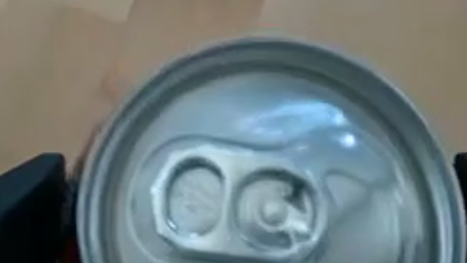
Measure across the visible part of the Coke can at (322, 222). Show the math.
Real span ≈ 5.6 cm
Opposite edges: (77, 222), (464, 222)
Apparent span = 464 − 77 = 387 px
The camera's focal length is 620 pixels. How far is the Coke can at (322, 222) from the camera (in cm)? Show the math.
Depth = focal length × real span / apparent span = 620 × 5.6 / 387 = 9.0 cm
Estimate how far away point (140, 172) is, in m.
0.091
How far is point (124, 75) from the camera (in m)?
0.227
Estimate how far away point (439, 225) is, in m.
0.089
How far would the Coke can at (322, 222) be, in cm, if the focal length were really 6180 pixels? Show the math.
Depth = focal length × real span / apparent span = 6180 × 5.6 / 387 = 89.4 cm
